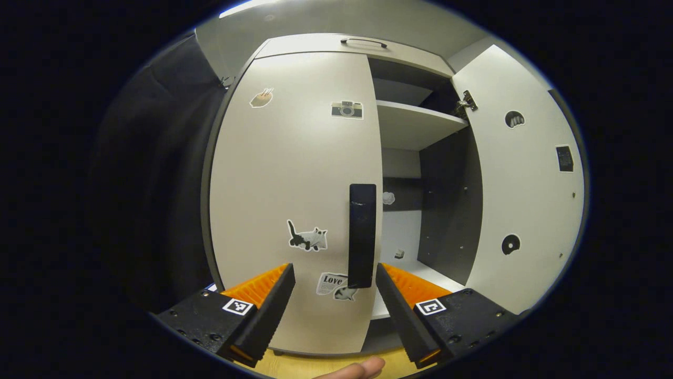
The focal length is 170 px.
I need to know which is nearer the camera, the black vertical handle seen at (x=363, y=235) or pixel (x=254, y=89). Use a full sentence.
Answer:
The nearer to the camera, of the black vertical handle seen at (x=363, y=235) and pixel (x=254, y=89), is the black vertical handle seen at (x=363, y=235).
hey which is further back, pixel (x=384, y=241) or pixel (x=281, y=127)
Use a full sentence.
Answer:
Of pixel (x=384, y=241) and pixel (x=281, y=127), the camera is farther from pixel (x=384, y=241).
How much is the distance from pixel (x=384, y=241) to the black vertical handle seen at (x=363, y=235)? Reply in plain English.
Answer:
Straight-line distance, pixel (x=384, y=241) to the black vertical handle seen at (x=363, y=235): 15.2 inches.
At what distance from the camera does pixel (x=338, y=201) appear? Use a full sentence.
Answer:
From the viewpoint of this photo, pixel (x=338, y=201) is 8.3 inches away.
